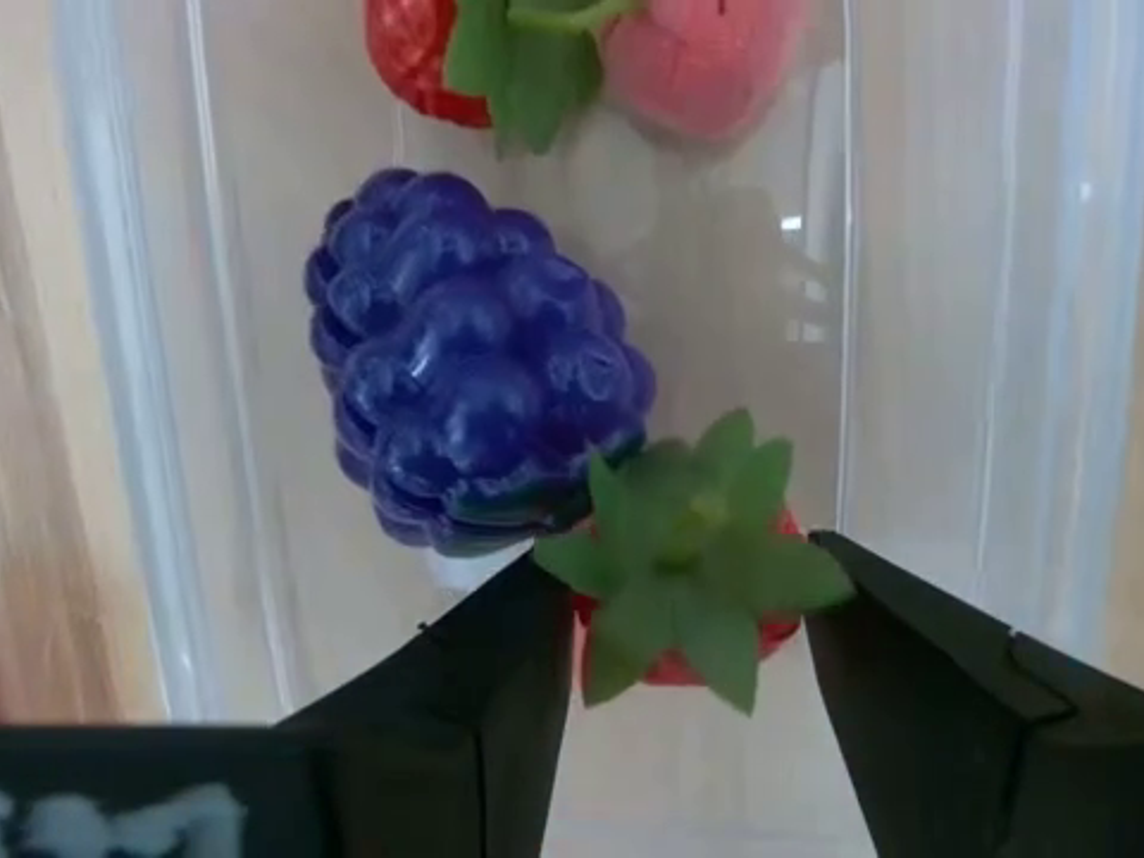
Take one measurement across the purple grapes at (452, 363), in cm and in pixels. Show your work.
Real size ≈ 4.3 cm
Edges: (334, 446), (585, 272)
Size in the image = √((585 − 334)² + (446 − 272)²) = 305 px
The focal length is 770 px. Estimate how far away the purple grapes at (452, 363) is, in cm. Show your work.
Distance = focal length × real size / size in the image = 770 × 4.3 / 305 = 10.9 cm
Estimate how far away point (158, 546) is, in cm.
16.6
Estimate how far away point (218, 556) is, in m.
0.164
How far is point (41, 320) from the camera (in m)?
0.158
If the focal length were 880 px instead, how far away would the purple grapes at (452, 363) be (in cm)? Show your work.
Distance = focal length × real size / size in the image = 880 × 4.3 / 305 = 12.4 cm
